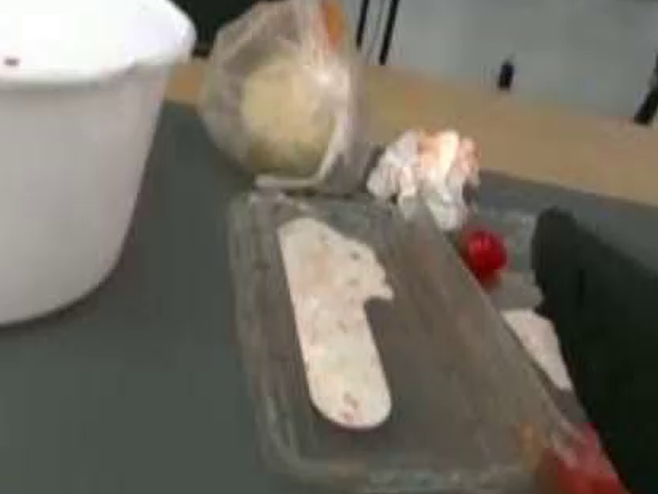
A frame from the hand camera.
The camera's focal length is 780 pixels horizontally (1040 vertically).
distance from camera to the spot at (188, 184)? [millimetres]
approx. 470 mm
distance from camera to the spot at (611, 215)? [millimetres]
approx. 652 mm
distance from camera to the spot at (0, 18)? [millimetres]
approx. 415 mm
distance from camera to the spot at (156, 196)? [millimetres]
approx. 445 mm
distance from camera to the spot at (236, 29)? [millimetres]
approx. 502 mm
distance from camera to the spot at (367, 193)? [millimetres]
approx. 538 mm
